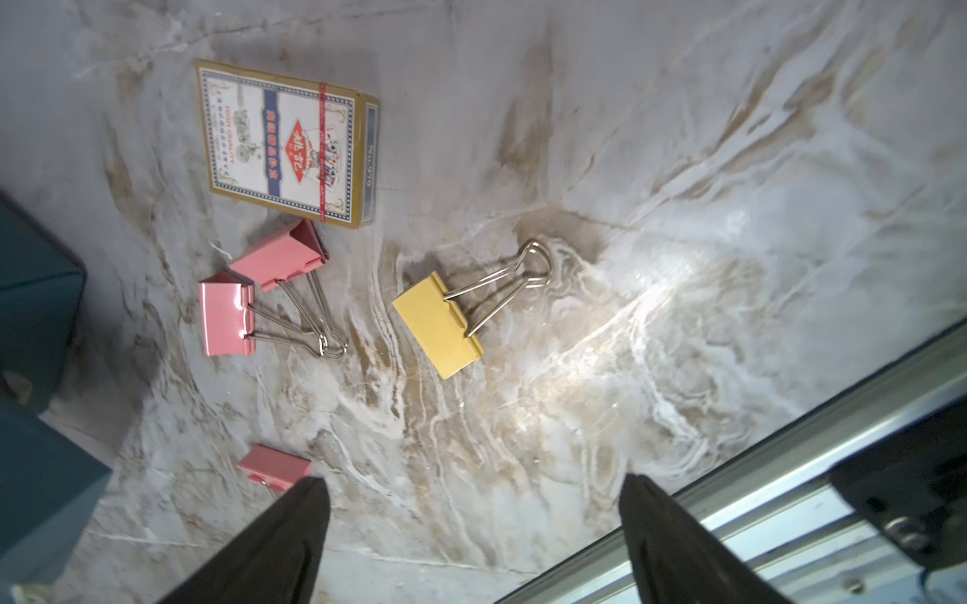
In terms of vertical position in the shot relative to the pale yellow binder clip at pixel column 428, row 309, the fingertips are further down.
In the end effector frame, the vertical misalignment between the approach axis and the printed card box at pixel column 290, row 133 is 0.082 m up.
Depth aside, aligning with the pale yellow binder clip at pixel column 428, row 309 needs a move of 0.027 m left and 0.003 m up.
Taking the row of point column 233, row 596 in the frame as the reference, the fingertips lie above it.
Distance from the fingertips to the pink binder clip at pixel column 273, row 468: 0.235 m.
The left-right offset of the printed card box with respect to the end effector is 0.090 m left.
